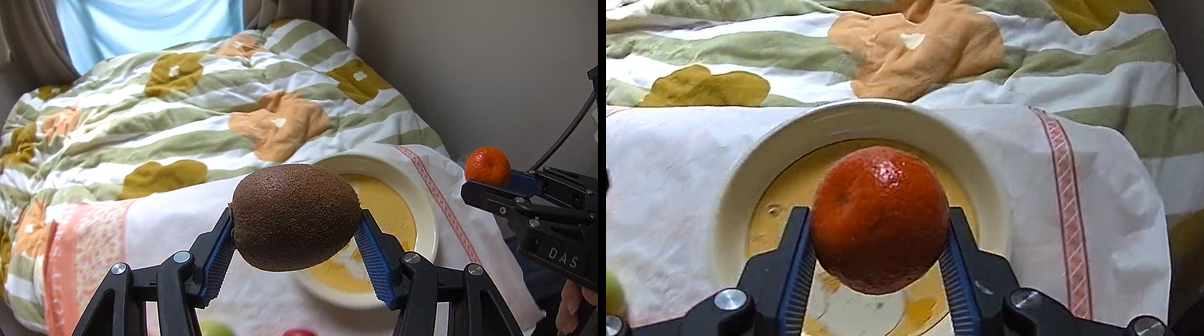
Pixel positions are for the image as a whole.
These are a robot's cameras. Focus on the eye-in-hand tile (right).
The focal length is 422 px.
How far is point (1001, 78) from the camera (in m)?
0.596
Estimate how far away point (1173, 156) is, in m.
0.438
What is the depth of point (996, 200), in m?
0.256
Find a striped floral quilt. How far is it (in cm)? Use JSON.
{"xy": [806, 2], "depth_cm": 75.5}
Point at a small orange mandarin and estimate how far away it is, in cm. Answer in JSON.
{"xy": [879, 228], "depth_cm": 9.5}
